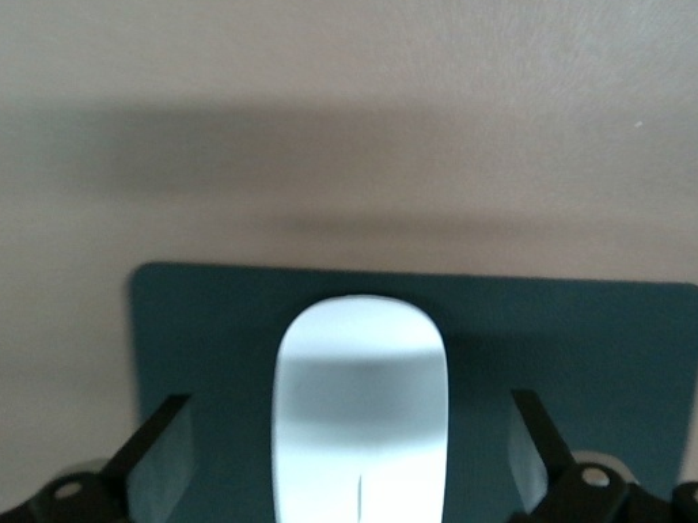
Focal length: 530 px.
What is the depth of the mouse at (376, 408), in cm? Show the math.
Real size ≈ 6.0 cm
Edge pixels: (272, 408), (447, 408)
Size in the image = 447 - 272 = 175 px
Depth = focal length × real size / size in the image = 530 × 6.0 / 175 = 18.2 cm
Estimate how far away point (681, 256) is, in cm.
18.5
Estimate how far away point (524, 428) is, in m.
0.130
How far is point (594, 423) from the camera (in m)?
0.200
